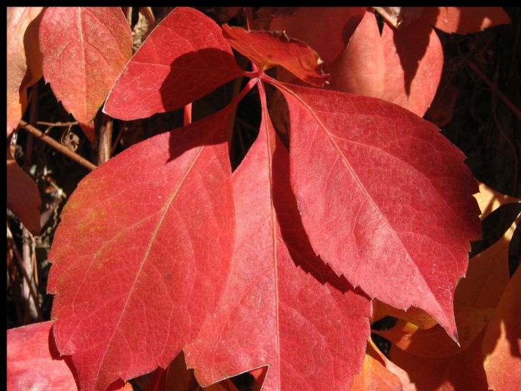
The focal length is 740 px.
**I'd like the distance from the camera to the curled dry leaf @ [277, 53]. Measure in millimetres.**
214mm.

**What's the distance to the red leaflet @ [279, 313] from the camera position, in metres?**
0.228m.

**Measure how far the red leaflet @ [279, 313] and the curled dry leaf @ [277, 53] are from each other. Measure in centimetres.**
7.9cm.

